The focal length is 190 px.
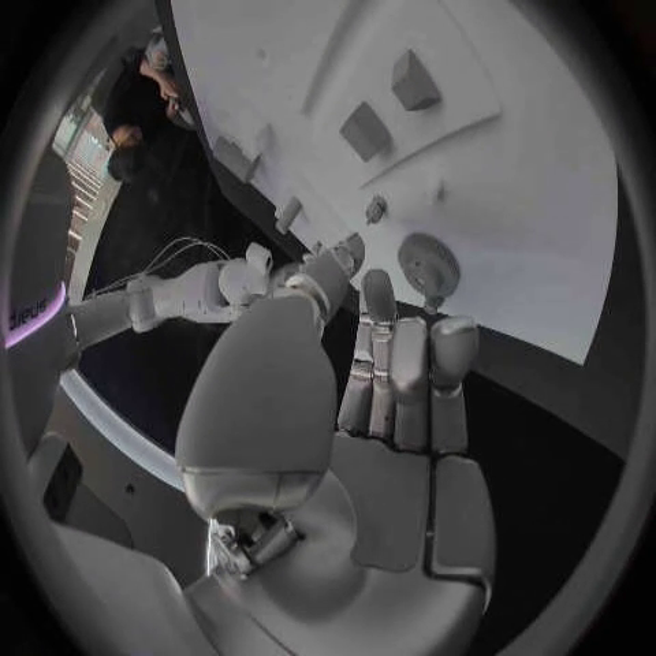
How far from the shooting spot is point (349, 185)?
138 millimetres

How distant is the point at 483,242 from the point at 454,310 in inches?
3.41

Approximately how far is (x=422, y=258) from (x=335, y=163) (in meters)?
0.091

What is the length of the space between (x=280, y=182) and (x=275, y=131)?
0.074 meters

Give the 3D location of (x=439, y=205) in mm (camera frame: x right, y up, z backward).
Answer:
(68, 62, -95)

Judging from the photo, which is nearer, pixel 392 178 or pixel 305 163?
pixel 392 178

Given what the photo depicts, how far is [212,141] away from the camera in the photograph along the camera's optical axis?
0.708ft

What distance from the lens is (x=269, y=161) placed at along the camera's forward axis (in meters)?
0.182

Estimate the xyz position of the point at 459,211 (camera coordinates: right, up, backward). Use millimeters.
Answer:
(76, 56, -86)

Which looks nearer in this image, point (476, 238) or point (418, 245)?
point (476, 238)

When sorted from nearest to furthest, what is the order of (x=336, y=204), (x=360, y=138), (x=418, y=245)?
(x=360, y=138) < (x=418, y=245) < (x=336, y=204)

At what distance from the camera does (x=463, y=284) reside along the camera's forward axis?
0.129m

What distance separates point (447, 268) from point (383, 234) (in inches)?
2.65

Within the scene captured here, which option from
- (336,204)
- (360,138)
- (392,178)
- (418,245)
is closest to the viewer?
(360,138)

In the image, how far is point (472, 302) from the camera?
0.442 feet

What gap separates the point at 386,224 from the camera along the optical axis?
0.494 ft

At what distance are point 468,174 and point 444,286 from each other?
0.264 ft

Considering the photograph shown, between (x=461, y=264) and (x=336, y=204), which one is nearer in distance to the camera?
(x=461, y=264)

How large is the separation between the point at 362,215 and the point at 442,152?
96mm

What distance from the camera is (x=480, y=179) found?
0.062 meters

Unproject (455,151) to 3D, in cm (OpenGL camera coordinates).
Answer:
(6.0, 6.8, -6.2)

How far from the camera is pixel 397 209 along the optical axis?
0.419ft

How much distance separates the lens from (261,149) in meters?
0.160
